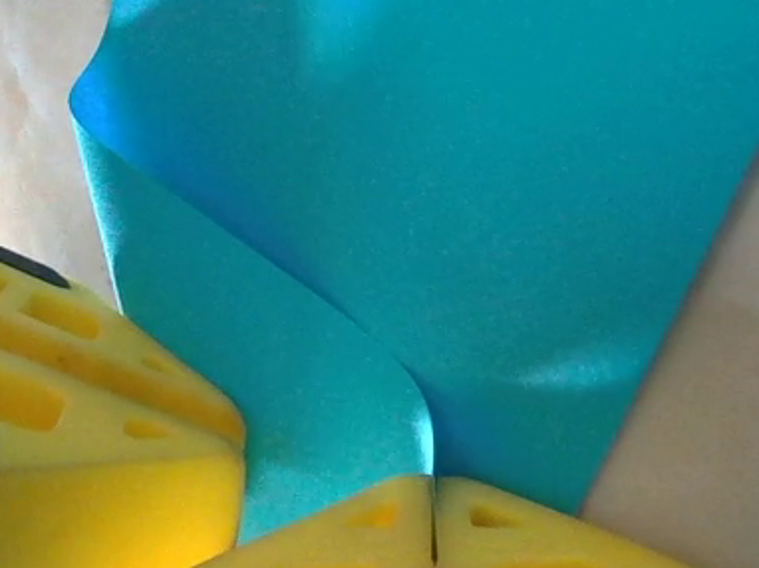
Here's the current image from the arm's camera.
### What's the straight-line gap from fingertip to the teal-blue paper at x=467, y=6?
59 mm.

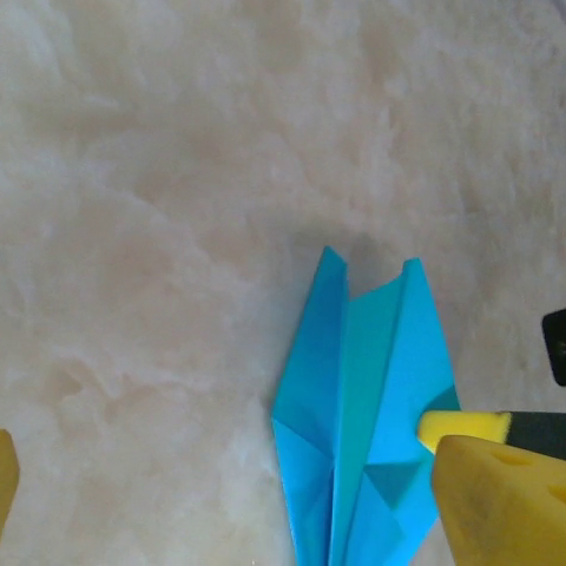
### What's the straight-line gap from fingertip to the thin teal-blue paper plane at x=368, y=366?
148 mm.

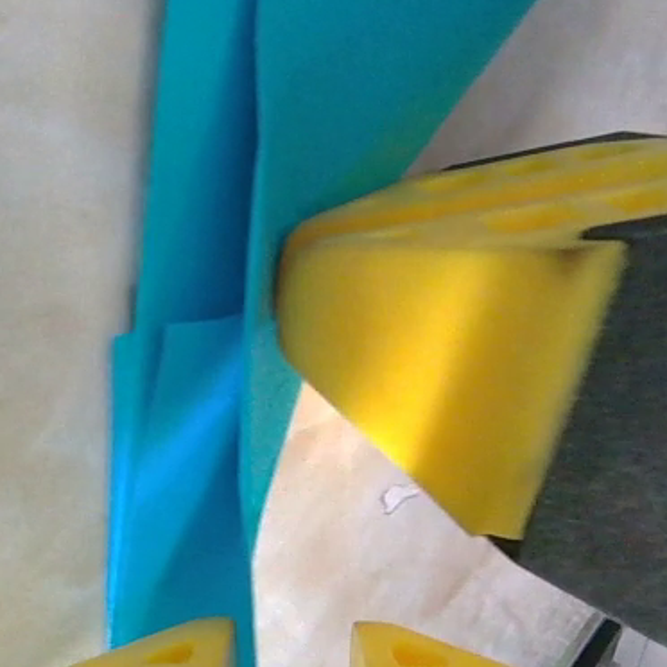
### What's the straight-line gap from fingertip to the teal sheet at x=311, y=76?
77 mm.

